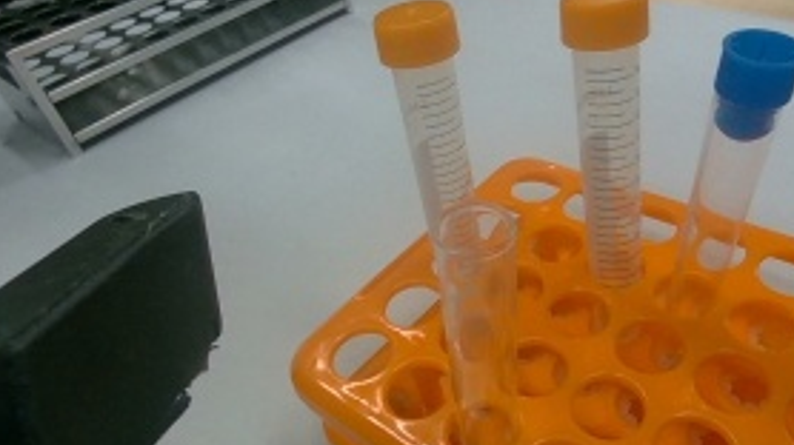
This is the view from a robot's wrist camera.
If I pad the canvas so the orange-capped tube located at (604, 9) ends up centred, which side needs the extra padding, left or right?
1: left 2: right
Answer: 2
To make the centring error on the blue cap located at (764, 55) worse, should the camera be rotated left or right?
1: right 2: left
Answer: 2
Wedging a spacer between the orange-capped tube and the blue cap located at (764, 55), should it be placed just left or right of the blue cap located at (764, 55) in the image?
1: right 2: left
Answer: 2
